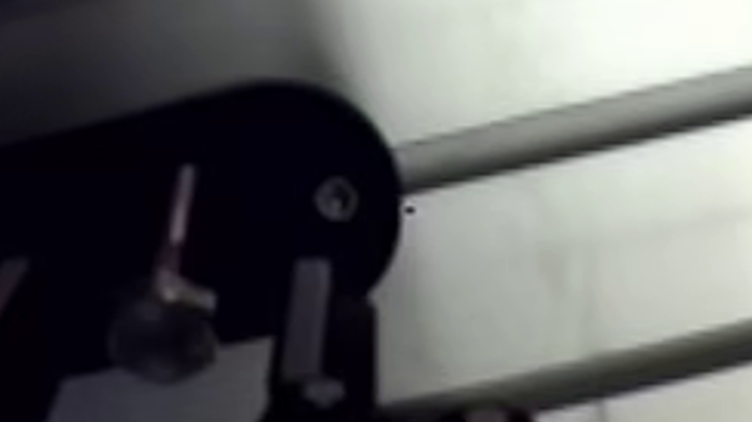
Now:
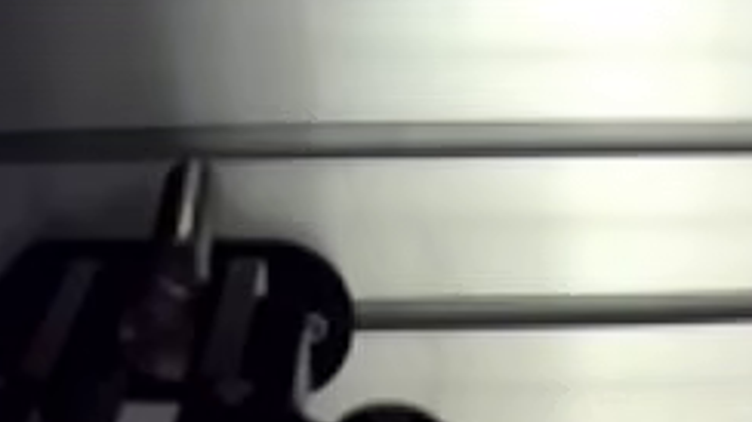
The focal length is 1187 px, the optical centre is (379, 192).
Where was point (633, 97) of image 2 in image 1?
out of view
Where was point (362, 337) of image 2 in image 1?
[419, 201]
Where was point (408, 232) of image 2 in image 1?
[460, 25]
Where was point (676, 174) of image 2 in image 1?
out of view
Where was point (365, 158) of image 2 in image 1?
out of view
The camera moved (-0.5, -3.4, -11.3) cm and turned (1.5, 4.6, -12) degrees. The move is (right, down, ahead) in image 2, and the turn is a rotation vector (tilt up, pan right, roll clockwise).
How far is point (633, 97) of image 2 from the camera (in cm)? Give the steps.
Same point in image 1: out of view, so can't triangulate
Estimated depth ≈ 31.8 cm
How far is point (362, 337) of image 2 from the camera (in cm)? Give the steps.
Same point in image 1: (419, 201)
Lens distortion: small
With the camera's turn undone = (419, 201) rotated by (-1.5, -4.6, 12) degrees = (318, 230)
Parallax in y = 230 - 337 = -107 px
Pixels from centre = 230 - 192 = 38 px
Depth = (focal length * move down - pixels from centre * move ahead) / parallax = (1187 * (-3.4) - 38 * (-11.3)) / (-107) = (-4035.8 - (-429.4)) / (-107) = -3606.4 / (-107) = 33.7 cm
